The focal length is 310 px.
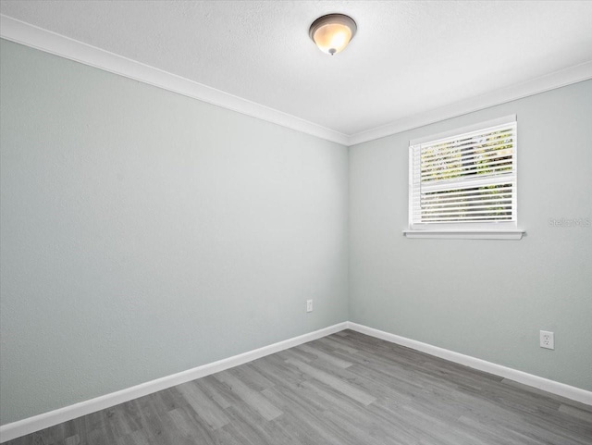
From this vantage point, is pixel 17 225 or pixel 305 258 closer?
pixel 17 225

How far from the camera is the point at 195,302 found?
2553 mm

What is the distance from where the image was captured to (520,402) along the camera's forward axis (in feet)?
7.09

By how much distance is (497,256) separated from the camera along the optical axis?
264 cm

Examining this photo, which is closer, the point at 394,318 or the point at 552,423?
the point at 552,423

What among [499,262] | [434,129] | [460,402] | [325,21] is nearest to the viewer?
[325,21]

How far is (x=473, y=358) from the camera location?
274 cm

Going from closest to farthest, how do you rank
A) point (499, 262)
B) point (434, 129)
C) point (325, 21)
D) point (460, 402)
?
point (325, 21)
point (460, 402)
point (499, 262)
point (434, 129)

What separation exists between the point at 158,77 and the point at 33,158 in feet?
3.38

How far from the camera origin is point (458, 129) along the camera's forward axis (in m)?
2.91

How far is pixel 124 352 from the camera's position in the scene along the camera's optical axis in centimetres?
219

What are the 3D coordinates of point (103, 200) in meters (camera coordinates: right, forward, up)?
(-1.34, 2.13, 0.15)

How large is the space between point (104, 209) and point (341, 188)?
2.58 m

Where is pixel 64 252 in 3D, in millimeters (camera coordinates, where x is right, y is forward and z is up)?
(-1506, 1986, -192)

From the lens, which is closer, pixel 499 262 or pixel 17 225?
pixel 17 225

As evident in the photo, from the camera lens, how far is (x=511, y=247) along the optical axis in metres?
2.56

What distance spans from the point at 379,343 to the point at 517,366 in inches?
48.6

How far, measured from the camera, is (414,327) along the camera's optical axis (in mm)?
3193

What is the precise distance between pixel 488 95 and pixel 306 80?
1.60m

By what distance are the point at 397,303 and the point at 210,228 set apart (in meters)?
2.16

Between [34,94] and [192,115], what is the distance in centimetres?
101

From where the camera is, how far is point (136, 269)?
7.41 feet

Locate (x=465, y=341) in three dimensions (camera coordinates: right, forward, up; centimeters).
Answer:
(156, 281, -110)
